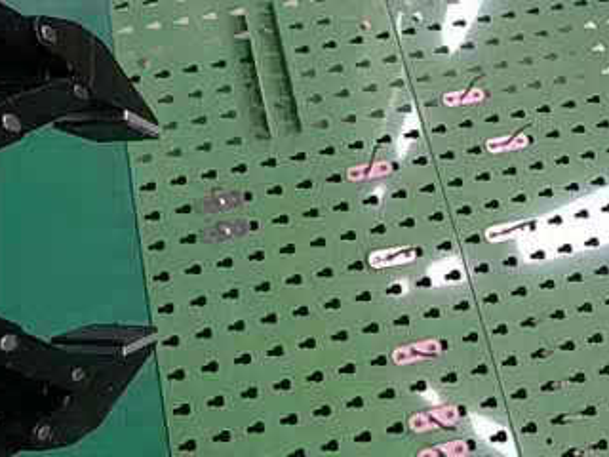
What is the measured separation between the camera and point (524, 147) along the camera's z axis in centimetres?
73.0

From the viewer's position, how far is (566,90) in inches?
29.74

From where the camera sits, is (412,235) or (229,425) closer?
(229,425)

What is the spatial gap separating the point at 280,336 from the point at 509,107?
1.931 feet

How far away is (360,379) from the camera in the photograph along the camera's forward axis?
0.65 m

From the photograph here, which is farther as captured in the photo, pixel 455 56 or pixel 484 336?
pixel 455 56

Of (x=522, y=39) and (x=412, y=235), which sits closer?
(x=412, y=235)

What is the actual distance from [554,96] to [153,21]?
30.47 inches

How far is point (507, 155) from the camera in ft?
2.38

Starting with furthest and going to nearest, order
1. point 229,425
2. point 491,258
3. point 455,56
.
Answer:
1. point 455,56
2. point 491,258
3. point 229,425

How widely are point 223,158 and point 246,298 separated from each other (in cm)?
24.5

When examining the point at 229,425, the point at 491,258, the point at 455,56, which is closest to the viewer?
the point at 229,425

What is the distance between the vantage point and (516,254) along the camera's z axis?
2.252 ft

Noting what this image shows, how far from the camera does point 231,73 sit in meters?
0.77

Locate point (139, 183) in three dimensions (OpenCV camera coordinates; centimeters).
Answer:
(-27.9, -7.6, 72.0)

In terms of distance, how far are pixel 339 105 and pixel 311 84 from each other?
67 millimetres

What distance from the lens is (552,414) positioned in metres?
0.63

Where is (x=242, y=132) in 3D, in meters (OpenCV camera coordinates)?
(-0.109, -0.171, 0.741)

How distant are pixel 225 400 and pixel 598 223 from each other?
27.79 inches

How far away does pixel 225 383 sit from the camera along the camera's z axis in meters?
0.65

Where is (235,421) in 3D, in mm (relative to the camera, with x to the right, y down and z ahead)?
(-106, 297, 635)

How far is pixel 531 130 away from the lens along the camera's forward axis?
737 millimetres

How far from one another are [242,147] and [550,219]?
0.57 metres
